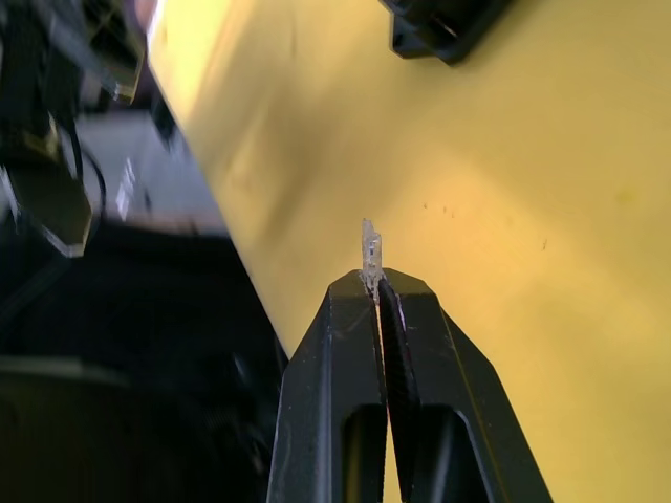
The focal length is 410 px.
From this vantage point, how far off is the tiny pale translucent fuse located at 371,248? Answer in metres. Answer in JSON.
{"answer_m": 0.097}

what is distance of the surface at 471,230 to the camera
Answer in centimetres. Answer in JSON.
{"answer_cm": 13.4}

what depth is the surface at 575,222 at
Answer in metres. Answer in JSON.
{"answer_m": 0.109}

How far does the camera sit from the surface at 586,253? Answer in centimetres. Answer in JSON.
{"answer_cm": 10.7}

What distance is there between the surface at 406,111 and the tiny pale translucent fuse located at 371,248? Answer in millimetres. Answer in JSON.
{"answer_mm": 85}

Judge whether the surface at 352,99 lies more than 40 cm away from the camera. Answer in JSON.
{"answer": false}

